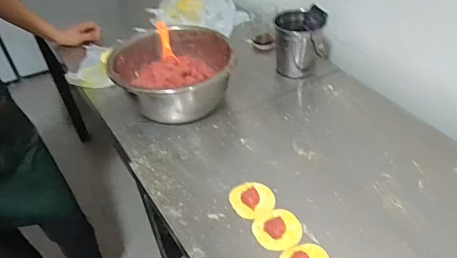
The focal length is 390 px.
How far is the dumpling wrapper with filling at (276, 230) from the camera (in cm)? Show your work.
Endpoints: (257, 241), (298, 219)
Real size ≈ 8.2 cm
Size in the image = √((298 - 257)² + (241 - 219)²) = 47 px
Distance = focal length · real size / size in the image = 390 · 8.2 / 47 = 68.0 cm
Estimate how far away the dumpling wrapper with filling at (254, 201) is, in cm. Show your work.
Endpoints: (228, 200), (275, 200)
Real size ≈ 8.9 cm
Size in the image = 275 - 228 = 47 px
Distance = focal length · real size / size in the image = 390 · 8.9 / 47 = 73.9 cm
